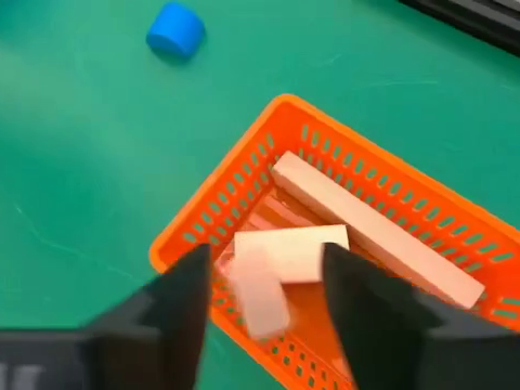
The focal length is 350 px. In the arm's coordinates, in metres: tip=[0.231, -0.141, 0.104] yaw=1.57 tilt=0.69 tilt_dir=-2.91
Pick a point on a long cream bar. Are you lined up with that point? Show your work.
Long cream bar: pixel (371, 232)
Where the gripper would land, going straight down: (279, 275)
Offset right in the image ≈ 0.047 m
Offset up in the image ≈ 0.021 m
Image right, in the arm's axes = (cos(yaw), sin(yaw)) = (cos(1.57), sin(1.57)) = (0.001, 1.000)
Image up, in the arm's axes = (-sin(yaw), cos(yaw)) = (-1.000, 0.001)
Move = offset right · image right + offset up · image up = 0.047 · (0.001, 1.000) + 0.021 · (-1.000, 0.001) = (-0.021, 0.047) m
New position = tip + move = (0.231, -0.141) + (-0.021, 0.047) = (0.210, -0.094) m
Length of the move = √((-0.021)² + 0.047²) = 0.051 m
Lined up (within 0.02 m)? 0.051 ≥ 0.02, so no
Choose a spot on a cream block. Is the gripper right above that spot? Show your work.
Cream block: pixel (280, 259)
Where the gripper would land, going straight down: (279, 275)
Offset right in the image ≈ 0.000 m
Offset up in the image ≈ 0.008 m
Image right, in the arm's axes = (cos(yaw), sin(yaw)) = (cos(1.57), sin(1.57)) = (0.001, 1.000)
Image up, in the arm's axes = (-sin(yaw), cos(yaw)) = (-1.000, 0.001)
Move = offset right · image right + offset up · image up = 0.000 · (0.001, 1.000) + 0.008 · (-1.000, 0.001) = (-0.008, 0.000) m
New position = tip + move = (0.231, -0.141) + (-0.008, 0.000) = (0.223, -0.141) m
Length of the move = √((-0.008)² + 0.000²) = 0.008 m
Lined up (within 0.02 m)? 0.008 < 0.02, so yes
